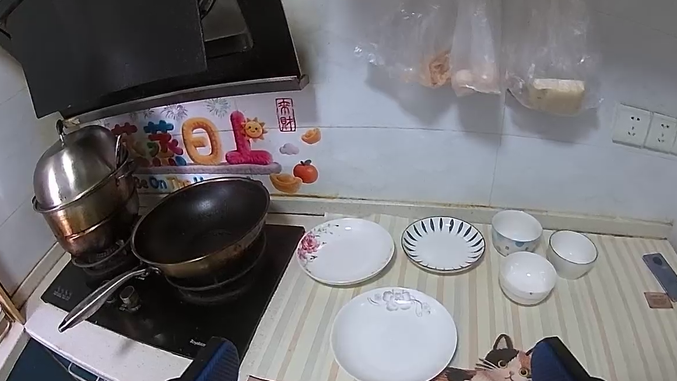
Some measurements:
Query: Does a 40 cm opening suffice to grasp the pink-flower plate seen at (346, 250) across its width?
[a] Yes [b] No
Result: a
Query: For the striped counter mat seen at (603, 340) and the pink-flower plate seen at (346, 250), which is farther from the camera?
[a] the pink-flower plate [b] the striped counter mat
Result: a
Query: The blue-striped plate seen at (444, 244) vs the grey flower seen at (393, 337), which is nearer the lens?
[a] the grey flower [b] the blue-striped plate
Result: a
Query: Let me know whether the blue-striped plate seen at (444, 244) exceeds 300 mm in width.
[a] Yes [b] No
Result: b
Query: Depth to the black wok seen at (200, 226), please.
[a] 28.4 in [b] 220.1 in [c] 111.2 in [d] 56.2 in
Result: a
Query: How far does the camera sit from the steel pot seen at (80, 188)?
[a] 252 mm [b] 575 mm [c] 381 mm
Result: b
